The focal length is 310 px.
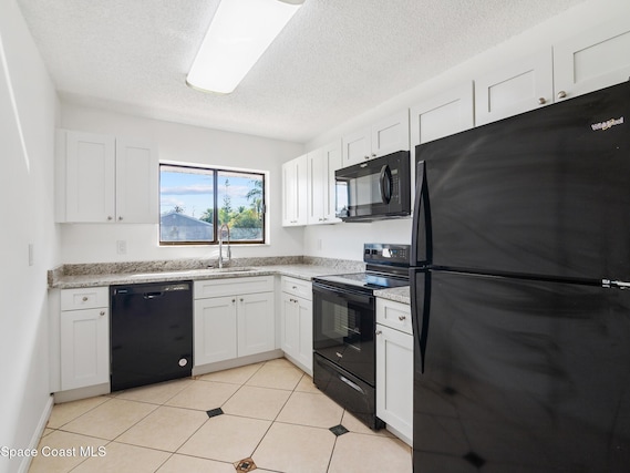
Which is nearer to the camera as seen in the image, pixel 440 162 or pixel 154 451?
pixel 440 162

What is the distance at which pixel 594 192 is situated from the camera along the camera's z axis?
3.00ft

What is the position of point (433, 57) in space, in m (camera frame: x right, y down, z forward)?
(0.82, -1.24, 2.18)

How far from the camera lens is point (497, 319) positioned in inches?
44.1

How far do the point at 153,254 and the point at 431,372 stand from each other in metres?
2.87

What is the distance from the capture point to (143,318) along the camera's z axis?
266 centimetres

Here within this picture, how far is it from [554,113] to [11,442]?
257 cm

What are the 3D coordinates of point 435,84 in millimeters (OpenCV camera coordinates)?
(939, -1183, 2464)

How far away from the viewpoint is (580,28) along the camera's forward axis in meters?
1.71

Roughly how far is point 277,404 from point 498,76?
8.49ft

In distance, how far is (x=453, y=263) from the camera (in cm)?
129

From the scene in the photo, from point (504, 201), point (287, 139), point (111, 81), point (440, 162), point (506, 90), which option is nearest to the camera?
point (504, 201)

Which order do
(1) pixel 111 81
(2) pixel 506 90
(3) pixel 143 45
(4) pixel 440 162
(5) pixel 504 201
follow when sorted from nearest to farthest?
(5) pixel 504 201 < (4) pixel 440 162 < (2) pixel 506 90 < (3) pixel 143 45 < (1) pixel 111 81

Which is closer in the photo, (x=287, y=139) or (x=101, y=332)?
(x=101, y=332)

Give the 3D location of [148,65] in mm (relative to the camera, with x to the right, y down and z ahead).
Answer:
(-1190, -1220, 2225)

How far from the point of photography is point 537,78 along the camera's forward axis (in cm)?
153

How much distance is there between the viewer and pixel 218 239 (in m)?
3.59

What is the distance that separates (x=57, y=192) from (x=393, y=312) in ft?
9.15

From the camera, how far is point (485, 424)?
1176 millimetres

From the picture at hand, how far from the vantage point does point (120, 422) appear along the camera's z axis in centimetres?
216

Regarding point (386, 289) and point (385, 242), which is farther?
point (385, 242)

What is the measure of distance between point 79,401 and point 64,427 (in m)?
0.39

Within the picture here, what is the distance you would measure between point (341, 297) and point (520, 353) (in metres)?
1.36
